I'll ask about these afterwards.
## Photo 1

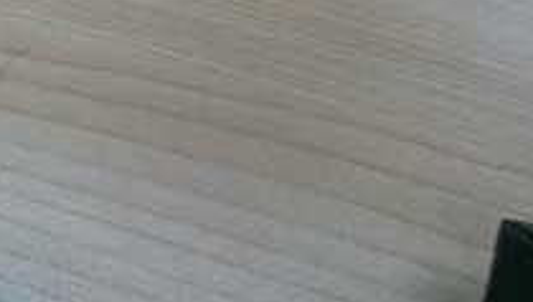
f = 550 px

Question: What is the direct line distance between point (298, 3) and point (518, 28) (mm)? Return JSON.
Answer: {"result_mm": 51}

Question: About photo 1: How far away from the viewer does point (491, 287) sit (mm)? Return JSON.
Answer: {"result_mm": 86}

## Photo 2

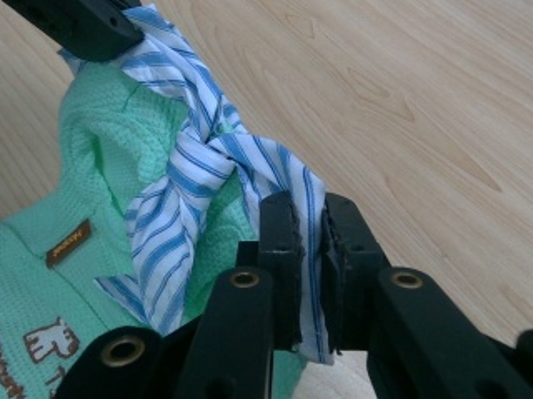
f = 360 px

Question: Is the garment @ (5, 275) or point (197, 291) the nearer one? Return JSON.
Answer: {"result": "point (197, 291)"}

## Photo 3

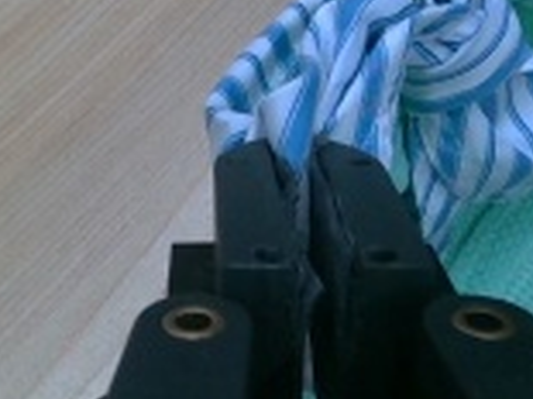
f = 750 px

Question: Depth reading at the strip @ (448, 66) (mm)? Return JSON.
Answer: {"result_mm": 112}

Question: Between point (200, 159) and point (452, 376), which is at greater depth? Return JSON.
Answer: {"result": "point (200, 159)"}

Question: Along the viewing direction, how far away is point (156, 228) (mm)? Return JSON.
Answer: {"result_mm": 205}

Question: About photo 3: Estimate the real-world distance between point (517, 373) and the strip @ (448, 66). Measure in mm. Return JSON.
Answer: {"result_mm": 60}

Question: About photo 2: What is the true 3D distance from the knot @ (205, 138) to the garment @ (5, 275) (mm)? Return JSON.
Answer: {"result_mm": 163}

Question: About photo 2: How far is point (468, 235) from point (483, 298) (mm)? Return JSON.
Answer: {"result_mm": 37}

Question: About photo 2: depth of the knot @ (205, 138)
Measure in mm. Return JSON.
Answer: {"result_mm": 97}

